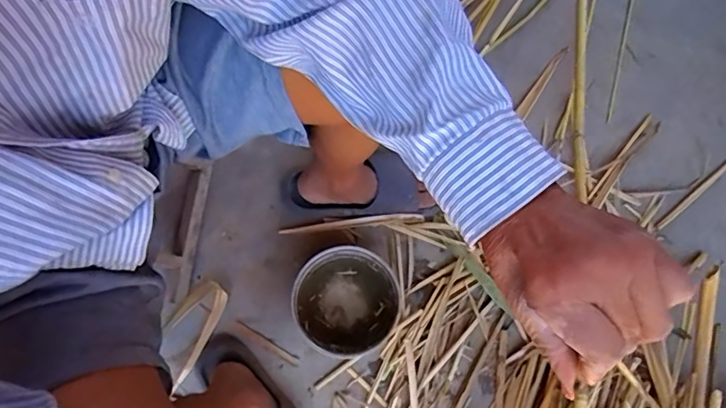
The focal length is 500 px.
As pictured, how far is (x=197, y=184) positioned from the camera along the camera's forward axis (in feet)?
2.739

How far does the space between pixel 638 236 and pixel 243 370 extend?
0.624 m

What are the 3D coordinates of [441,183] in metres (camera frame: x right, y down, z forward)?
(0.051, -0.013, 0.323)

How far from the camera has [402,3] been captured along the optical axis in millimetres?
324

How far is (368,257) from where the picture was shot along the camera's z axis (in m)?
0.777

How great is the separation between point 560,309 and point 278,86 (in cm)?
30.4

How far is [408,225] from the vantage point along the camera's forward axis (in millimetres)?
842

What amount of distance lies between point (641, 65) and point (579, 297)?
85.8cm

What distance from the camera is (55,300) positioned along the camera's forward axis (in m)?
0.408

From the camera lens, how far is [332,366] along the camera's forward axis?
2.595ft

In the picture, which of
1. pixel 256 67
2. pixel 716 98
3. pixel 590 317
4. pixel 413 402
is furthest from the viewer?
pixel 716 98

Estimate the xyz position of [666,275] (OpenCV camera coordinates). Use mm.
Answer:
(163, 39, 270)

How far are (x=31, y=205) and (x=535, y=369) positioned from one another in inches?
28.81

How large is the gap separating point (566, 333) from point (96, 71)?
31.9cm

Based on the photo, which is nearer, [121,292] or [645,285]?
[645,285]

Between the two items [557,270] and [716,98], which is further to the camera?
[716,98]

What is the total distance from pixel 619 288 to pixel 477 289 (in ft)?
1.841

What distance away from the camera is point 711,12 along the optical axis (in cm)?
98.4

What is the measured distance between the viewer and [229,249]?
0.837 meters

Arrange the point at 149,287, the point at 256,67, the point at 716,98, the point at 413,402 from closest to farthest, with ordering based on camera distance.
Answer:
the point at 256,67 → the point at 149,287 → the point at 413,402 → the point at 716,98

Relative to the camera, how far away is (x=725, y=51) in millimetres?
952

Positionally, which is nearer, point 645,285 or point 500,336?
point 645,285

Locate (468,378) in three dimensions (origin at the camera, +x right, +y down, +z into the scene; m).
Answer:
(0.166, 0.275, 0.790)
